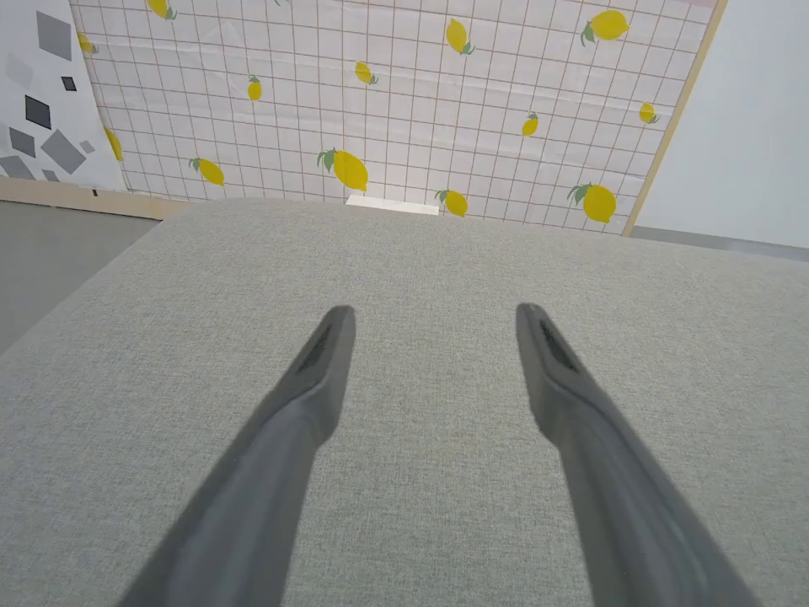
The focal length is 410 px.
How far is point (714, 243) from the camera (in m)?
1.213
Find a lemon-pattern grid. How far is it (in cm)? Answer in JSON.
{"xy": [481, 108], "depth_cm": 87.2}
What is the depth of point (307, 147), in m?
0.947
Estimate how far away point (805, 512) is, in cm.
21.8
